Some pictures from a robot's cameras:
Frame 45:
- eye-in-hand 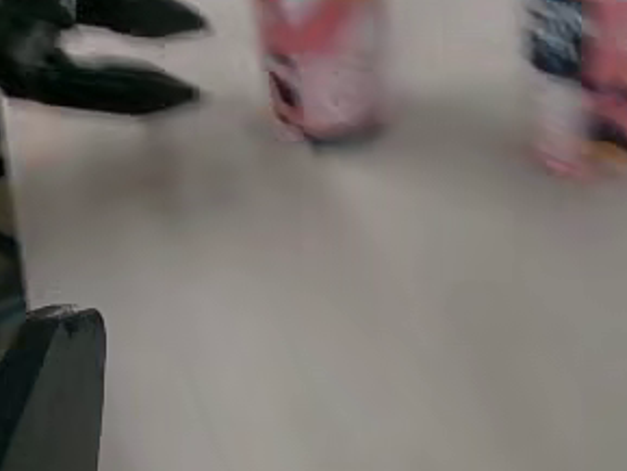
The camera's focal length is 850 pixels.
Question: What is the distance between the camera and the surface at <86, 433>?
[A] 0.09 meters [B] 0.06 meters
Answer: A

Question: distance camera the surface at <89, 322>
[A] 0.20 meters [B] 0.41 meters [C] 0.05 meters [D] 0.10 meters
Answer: D

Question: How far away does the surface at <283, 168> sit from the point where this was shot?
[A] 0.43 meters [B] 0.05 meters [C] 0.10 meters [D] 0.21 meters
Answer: A

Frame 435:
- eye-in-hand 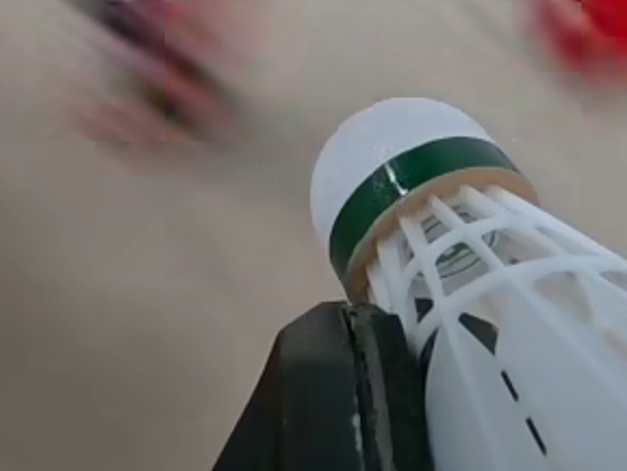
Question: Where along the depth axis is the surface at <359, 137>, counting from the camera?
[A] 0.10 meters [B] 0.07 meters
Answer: A

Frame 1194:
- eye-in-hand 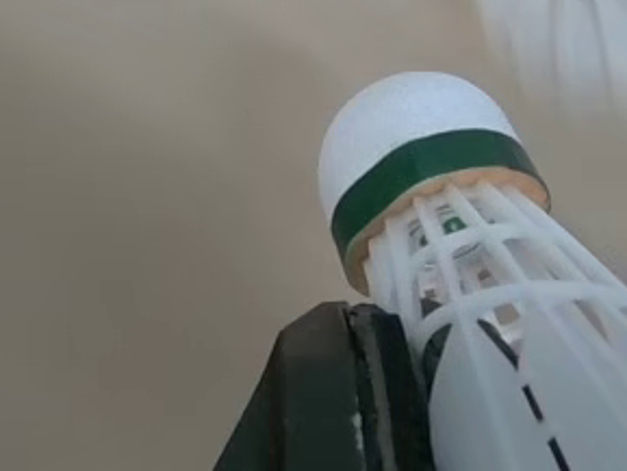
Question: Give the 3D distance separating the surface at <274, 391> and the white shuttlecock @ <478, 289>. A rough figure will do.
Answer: 0.02 meters

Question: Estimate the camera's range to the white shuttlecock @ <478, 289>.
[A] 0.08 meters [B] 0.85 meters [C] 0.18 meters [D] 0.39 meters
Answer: A

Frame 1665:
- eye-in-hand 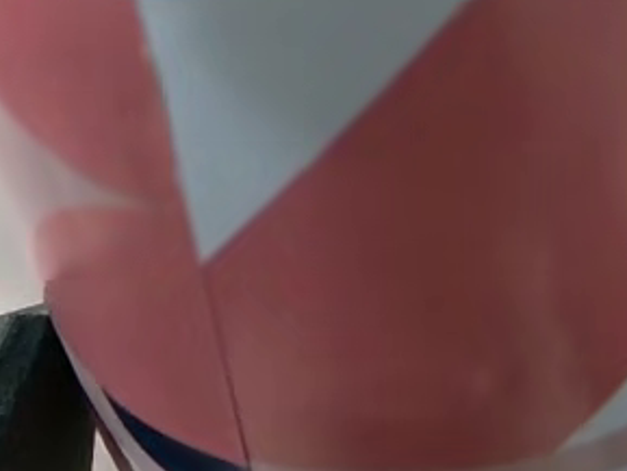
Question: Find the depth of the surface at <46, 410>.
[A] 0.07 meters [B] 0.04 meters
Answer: A

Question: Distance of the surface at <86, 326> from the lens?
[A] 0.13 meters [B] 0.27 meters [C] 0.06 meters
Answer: C

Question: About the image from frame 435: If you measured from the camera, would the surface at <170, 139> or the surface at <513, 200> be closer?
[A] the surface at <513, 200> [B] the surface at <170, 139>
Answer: A

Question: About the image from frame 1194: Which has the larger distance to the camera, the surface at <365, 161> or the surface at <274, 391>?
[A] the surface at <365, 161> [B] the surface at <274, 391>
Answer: A

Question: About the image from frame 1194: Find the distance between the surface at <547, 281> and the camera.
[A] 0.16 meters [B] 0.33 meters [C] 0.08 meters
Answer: C

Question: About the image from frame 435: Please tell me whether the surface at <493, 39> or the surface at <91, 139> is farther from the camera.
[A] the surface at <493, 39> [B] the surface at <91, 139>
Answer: A

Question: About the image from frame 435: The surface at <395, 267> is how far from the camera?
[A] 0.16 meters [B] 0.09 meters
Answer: B

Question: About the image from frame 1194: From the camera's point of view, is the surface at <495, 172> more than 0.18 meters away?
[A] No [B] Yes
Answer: A

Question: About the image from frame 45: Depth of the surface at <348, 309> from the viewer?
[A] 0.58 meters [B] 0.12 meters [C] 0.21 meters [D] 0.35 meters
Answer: D

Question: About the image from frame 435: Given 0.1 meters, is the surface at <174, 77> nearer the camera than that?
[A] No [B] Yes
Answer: A

